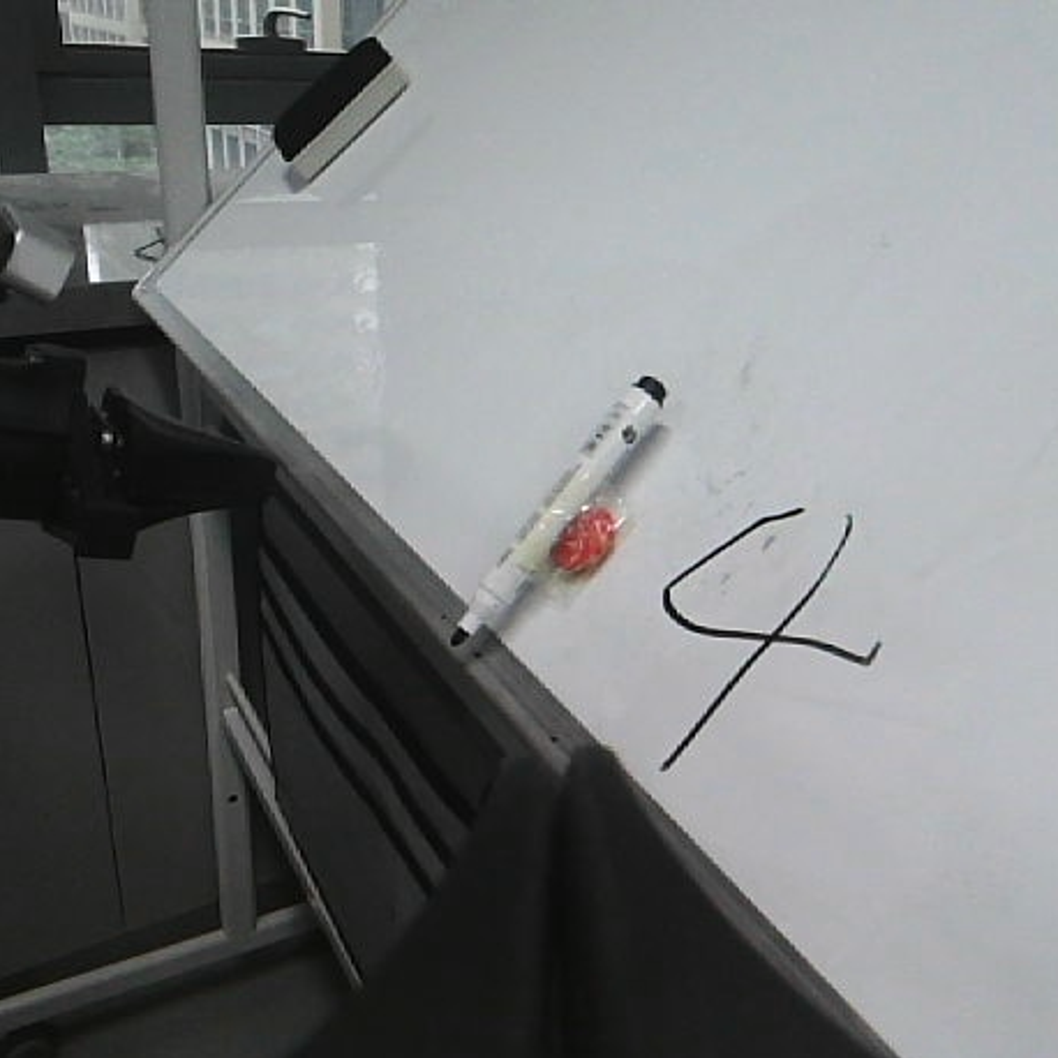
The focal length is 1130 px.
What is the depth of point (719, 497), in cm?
41.9
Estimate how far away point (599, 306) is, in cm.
53.2
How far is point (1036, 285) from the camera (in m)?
0.384
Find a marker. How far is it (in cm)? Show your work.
Pixel: (631, 416)
Edge pixels: (459, 644), (659, 381)
Span in the image = √((659 − 459)² + (644 − 381)²) = 330 px
Physical span ≈ 13.2 cm
Depth = focal length × physical span / span in the image = 1130 × 13.2 / 330 = 45.2 cm
